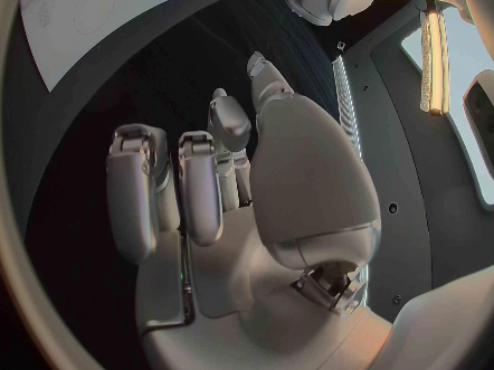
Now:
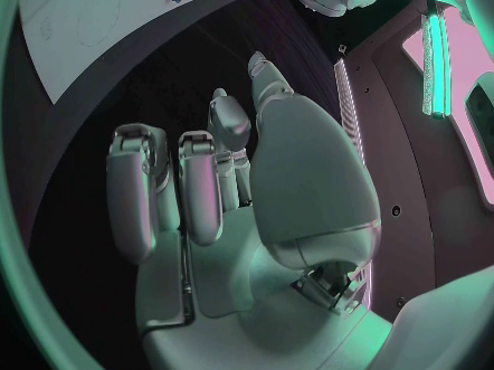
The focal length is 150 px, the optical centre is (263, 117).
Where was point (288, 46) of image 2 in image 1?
[287, 41]
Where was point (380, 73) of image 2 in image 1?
[379, 70]
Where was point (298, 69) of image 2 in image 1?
[297, 65]
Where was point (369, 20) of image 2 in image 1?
[368, 18]
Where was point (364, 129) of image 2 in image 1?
[363, 127]
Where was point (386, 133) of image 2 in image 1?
[383, 131]
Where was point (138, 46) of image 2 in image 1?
[134, 36]
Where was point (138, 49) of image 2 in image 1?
[134, 39]
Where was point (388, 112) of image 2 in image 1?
[386, 110]
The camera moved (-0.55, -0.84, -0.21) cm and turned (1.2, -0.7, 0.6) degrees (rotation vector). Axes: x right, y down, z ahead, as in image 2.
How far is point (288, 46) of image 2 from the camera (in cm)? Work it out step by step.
In image 1: (287, 41)
Lens distortion: too large to triangulate
Estimated depth: about 164.7 cm
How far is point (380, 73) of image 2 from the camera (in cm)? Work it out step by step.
In image 1: (379, 70)
Lens distortion: too large to triangulate
Estimated depth: about 182.1 cm
